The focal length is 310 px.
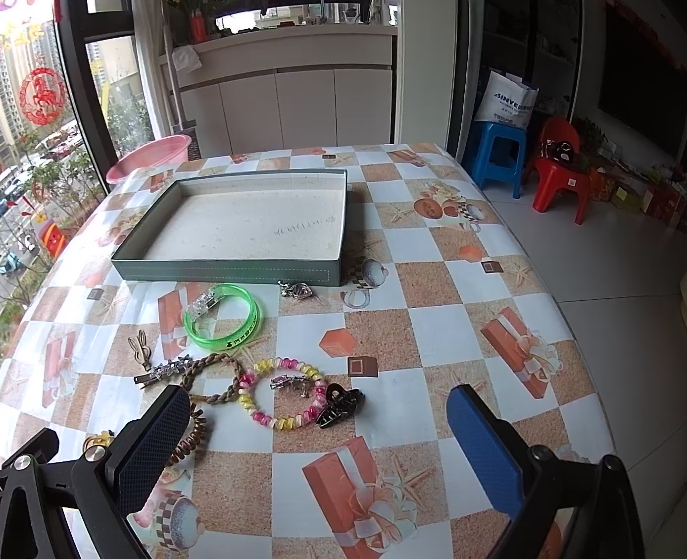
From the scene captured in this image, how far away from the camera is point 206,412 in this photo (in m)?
0.217

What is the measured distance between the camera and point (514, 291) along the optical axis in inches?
12.29

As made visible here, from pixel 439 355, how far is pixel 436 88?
1.422 meters

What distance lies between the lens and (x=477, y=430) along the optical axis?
0.263ft

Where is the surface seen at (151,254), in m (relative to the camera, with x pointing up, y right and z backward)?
(0.038, -0.262, -0.359)

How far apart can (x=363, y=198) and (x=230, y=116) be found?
1323 millimetres

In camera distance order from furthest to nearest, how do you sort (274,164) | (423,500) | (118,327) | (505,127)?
1. (505,127)
2. (274,164)
3. (118,327)
4. (423,500)

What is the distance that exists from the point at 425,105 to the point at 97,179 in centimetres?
157.0

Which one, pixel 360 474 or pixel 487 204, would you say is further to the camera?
pixel 487 204

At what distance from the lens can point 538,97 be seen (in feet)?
4.508

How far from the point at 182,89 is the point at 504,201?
6.128ft

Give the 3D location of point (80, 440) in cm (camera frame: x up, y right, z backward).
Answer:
(-14.9, -24.7, -17.5)

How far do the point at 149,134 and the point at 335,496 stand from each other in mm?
1892

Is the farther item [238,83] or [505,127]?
[505,127]

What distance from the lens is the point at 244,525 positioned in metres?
0.154

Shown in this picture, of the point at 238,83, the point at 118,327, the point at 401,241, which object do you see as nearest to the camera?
the point at 118,327

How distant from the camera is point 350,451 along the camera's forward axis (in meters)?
0.201

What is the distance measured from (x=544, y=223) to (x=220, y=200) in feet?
5.636

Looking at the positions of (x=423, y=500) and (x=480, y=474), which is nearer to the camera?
(x=480, y=474)

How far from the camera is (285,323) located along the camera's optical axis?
0.936 ft

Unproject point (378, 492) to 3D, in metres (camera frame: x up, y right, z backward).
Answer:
(-0.151, 0.028, -0.178)

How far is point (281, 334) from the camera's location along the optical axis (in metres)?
0.277

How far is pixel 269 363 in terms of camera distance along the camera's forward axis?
0.244 meters
